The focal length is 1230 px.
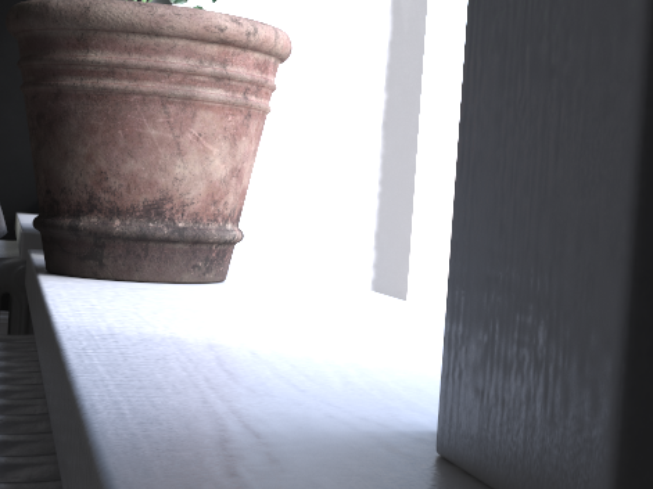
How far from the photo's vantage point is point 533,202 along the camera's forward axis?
487mm

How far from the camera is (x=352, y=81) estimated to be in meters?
2.12

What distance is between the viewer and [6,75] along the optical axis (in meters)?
6.79

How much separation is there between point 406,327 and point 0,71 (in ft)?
19.5

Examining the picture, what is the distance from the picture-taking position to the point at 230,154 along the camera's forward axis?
160 cm

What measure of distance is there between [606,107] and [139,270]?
120 centimetres

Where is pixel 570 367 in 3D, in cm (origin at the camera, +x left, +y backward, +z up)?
(-9, -44, -5)

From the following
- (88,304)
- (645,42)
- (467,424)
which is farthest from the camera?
(88,304)

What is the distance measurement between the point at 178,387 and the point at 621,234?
39 cm

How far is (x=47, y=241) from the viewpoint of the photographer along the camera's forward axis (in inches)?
63.9

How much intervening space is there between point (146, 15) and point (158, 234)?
27cm

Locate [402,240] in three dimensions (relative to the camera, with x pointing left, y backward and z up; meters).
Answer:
(-0.13, -2.16, 0.01)

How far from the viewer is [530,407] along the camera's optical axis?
48cm

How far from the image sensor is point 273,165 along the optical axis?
82.5 inches

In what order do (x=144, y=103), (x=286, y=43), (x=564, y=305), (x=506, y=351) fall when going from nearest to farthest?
(x=564, y=305) → (x=506, y=351) → (x=144, y=103) → (x=286, y=43)

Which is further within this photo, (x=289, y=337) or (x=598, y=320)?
(x=289, y=337)

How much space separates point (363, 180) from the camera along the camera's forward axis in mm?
2137

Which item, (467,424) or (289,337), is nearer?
(467,424)

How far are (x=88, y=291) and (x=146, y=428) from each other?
806 mm

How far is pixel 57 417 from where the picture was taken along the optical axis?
0.84 m

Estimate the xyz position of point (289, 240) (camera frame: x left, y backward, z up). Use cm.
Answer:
(6, -211, 1)

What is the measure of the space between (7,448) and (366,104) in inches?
47.9

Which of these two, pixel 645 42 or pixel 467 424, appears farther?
pixel 467 424
